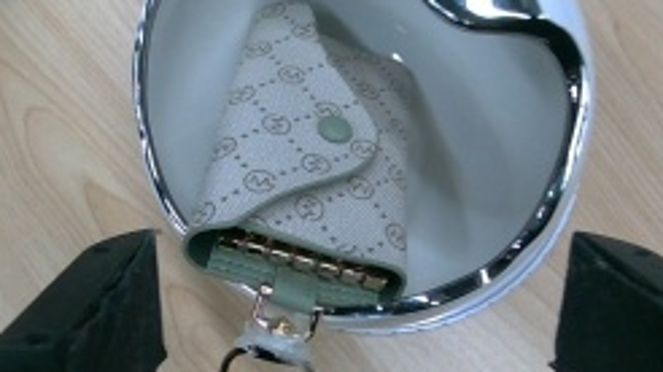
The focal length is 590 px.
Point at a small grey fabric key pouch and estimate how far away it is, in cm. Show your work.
Pixel: (295, 233)
Edges: (206, 185), (405, 245)
Size in the image = sqrt((405 - 206)^2 + (245 - 185)^2) = 208 px
Actual size: about 5.9 cm
Depth = focal length * actual size / size in the image = 590 * 5.9 / 208 = 16.7 cm
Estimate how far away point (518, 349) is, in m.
0.240
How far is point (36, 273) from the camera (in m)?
0.241
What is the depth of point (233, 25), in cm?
20.5
